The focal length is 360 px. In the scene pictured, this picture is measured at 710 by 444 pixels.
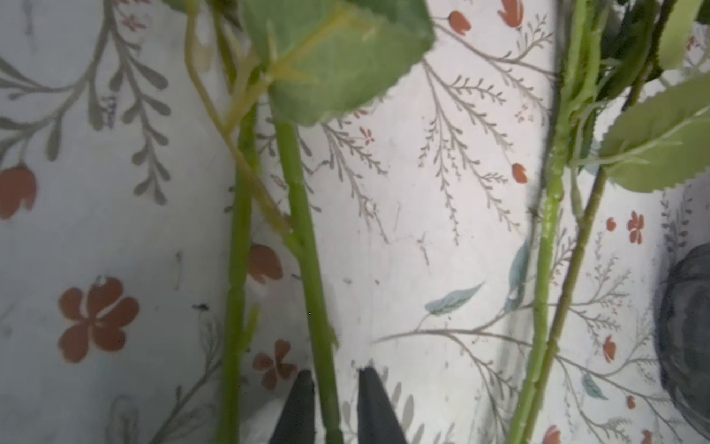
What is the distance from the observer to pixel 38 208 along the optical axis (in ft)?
0.245

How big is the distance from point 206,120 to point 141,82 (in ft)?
0.056

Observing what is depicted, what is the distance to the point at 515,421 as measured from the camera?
14.7cm

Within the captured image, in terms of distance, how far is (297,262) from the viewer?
105 millimetres

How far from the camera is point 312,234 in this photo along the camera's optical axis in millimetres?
99

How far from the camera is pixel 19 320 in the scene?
0.074 metres

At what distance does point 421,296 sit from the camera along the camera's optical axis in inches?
5.01

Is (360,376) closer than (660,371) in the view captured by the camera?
Yes

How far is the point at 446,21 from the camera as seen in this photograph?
13.1 cm

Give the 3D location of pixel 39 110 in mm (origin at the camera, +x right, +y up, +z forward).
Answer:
(-69, 23, 73)

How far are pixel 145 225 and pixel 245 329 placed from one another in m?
0.036

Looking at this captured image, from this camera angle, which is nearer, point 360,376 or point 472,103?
point 360,376

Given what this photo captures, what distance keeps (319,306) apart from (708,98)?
0.483 feet

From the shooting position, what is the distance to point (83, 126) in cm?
7.8

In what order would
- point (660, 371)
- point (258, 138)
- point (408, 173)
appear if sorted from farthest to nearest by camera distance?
point (660, 371), point (408, 173), point (258, 138)

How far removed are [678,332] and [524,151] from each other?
12.9 cm

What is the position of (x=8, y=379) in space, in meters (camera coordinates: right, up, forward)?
(-0.072, -0.030, 0.074)

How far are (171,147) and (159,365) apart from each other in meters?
0.050

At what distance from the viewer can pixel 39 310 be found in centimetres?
7.6

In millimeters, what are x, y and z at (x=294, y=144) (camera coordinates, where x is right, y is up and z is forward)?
(-17, 20, 98)

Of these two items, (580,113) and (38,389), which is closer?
(38,389)

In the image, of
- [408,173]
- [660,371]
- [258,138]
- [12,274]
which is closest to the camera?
[12,274]
